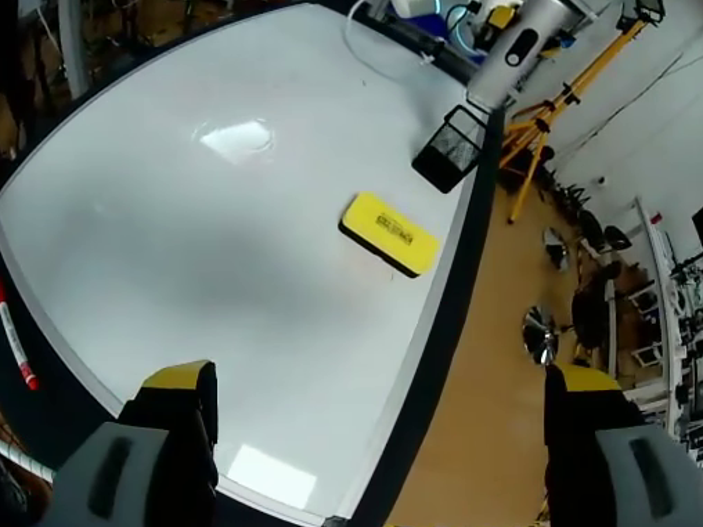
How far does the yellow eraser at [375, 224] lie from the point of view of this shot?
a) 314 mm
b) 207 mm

a

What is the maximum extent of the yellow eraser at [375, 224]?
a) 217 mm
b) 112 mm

b

